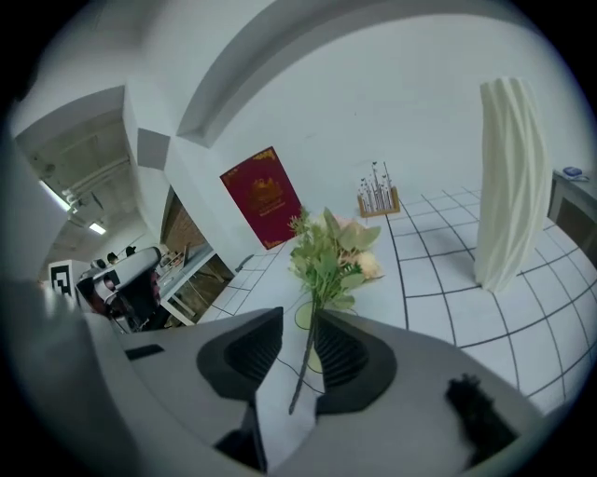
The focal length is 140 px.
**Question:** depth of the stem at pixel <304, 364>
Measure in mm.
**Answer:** 134 millimeters

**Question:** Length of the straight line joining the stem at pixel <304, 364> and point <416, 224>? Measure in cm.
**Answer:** 32.3 centimeters

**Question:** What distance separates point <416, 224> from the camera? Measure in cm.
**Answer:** 24.8 centimeters

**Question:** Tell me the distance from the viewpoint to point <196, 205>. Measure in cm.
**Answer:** 75.9 centimeters

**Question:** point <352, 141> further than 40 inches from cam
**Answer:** no

